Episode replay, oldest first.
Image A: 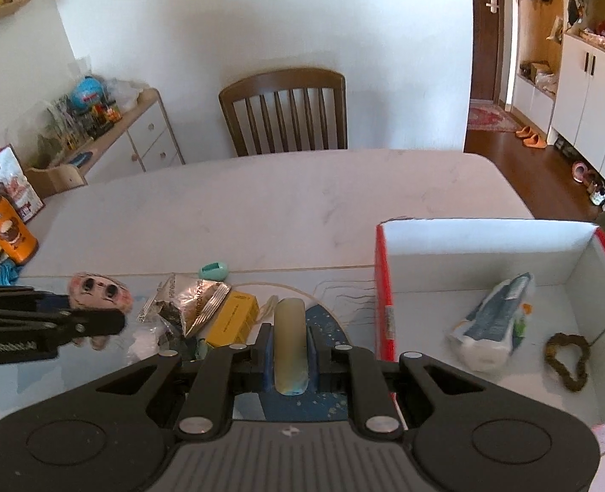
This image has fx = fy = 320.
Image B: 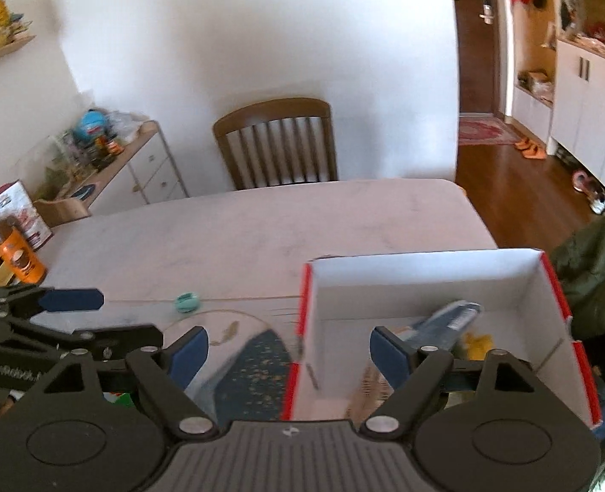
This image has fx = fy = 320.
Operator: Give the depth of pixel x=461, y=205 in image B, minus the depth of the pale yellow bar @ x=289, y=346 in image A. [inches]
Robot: 16.0
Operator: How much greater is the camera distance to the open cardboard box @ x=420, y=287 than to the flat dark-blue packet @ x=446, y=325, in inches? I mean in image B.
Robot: 1.8
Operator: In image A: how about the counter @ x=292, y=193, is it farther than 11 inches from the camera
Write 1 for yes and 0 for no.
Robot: 1
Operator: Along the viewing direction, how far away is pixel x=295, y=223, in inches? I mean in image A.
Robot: 18.6
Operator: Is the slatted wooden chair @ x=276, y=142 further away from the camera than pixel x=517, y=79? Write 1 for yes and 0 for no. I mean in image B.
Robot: 0
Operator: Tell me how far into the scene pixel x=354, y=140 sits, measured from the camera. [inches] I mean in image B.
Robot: 50.7
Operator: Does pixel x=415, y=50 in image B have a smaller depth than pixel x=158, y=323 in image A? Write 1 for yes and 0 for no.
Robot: 0
